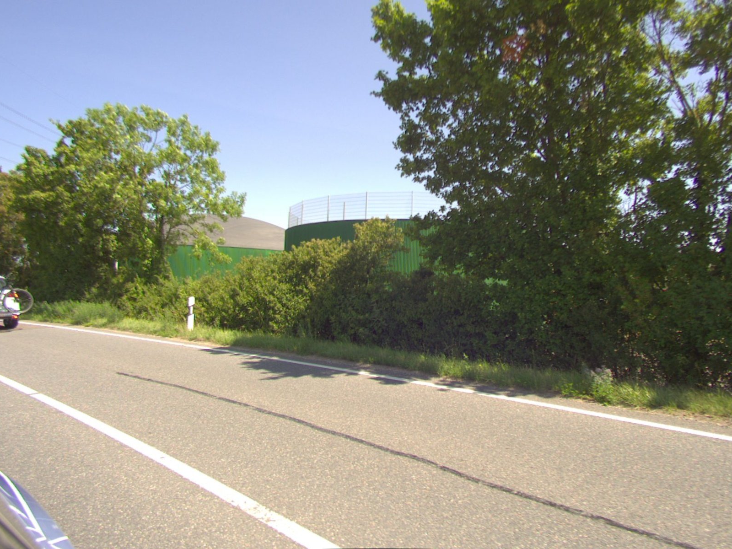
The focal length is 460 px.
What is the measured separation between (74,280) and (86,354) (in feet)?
46.6

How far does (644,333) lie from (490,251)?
10.0 ft

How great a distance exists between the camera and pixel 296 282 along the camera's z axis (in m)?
12.4

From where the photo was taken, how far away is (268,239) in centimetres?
4036

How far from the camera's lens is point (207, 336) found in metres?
10.9

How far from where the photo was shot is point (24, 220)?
77.2ft

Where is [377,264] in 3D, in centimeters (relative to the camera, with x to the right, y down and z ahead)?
(30, -24, 1129)

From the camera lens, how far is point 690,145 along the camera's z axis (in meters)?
6.82

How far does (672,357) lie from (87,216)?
20.5 m

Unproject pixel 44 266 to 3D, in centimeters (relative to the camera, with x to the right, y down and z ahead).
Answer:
(-1538, -36, 2249)

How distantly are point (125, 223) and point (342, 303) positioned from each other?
14388mm

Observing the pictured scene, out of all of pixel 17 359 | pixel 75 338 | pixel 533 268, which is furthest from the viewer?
pixel 75 338

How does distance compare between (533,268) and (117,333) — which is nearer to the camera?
(533,268)

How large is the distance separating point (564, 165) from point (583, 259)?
1688 mm

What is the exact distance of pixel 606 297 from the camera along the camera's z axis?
7.74 metres

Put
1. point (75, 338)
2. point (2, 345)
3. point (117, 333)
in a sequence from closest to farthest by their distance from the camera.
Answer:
point (2, 345) < point (75, 338) < point (117, 333)

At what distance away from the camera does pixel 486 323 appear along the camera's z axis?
8.82 meters

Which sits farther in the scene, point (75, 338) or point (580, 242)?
point (75, 338)

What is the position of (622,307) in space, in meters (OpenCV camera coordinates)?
(4.15, 0.52, 7.21)

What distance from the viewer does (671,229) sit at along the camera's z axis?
677 cm

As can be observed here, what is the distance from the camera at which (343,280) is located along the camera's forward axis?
11.4 metres

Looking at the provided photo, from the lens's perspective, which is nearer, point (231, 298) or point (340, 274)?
point (340, 274)

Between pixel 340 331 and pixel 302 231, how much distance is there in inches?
699
